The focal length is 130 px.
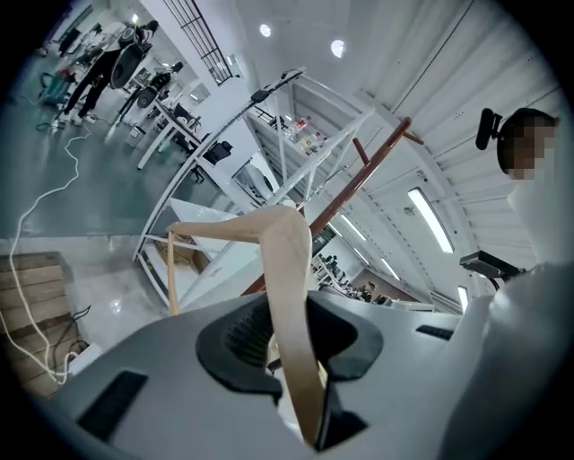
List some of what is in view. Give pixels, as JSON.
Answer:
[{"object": "wooden hanger", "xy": [289, 260]}]

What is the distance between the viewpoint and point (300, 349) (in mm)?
71

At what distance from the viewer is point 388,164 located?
1705mm

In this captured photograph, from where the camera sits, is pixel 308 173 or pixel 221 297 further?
pixel 221 297

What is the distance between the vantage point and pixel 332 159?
45.27 inches

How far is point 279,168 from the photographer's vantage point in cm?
131.9

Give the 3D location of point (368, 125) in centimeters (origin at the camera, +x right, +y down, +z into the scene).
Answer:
(114.5, -142.1, 143.1)

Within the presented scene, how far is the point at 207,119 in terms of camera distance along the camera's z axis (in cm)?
338.1

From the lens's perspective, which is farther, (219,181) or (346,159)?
(346,159)

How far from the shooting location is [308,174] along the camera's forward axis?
30.17 inches

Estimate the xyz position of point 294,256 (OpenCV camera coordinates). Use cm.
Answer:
(0.7, 2.0, 9.4)

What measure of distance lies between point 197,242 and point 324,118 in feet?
3.90

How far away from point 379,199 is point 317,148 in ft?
8.72

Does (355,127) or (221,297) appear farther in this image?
(221,297)

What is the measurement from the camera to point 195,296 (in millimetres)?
933

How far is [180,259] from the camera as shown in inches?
36.45

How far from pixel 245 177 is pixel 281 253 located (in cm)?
122.2

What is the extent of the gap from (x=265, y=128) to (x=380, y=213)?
3173mm
